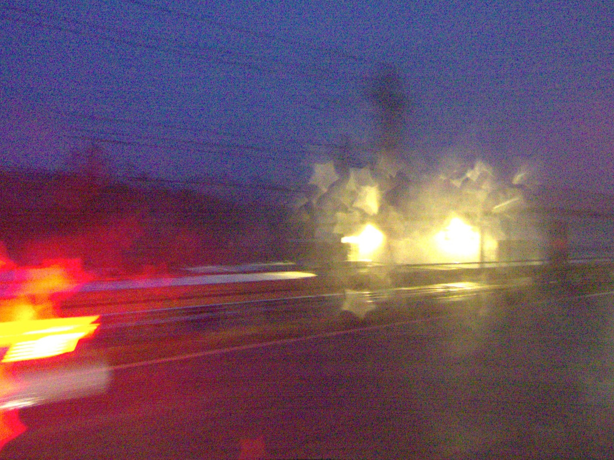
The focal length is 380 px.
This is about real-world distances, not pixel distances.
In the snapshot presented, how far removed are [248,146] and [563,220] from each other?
47513 mm

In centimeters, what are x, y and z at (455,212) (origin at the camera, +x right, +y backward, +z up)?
(2010, -5085, 232)

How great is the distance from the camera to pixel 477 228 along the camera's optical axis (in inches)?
1907

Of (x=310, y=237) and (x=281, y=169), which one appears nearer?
(x=281, y=169)

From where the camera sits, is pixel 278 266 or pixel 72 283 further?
pixel 278 266

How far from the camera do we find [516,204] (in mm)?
43947

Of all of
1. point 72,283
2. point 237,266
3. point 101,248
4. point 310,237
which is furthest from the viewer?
point 310,237

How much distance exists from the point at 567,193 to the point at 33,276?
5456cm

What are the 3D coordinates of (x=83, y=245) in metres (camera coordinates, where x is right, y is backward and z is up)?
(-1.12, -1.91, -0.07)

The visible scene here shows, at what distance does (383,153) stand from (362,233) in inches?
2300

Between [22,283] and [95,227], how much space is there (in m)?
0.39

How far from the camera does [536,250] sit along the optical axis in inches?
1658

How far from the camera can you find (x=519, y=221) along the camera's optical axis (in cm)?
4390

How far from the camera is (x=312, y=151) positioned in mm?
12735

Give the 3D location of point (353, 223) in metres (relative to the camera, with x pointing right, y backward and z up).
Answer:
(8.66, -70.67, 1.23)

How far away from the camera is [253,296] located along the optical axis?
605 cm

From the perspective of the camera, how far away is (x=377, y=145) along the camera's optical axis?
1063 centimetres

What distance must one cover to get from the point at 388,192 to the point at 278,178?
11.4ft

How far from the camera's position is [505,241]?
4591 cm

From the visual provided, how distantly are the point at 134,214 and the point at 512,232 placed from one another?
153ft

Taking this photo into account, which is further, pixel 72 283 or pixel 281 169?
pixel 281 169

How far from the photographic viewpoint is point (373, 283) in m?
7.35

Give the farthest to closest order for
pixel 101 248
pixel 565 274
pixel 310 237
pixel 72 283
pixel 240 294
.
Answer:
pixel 310 237
pixel 565 274
pixel 240 294
pixel 101 248
pixel 72 283
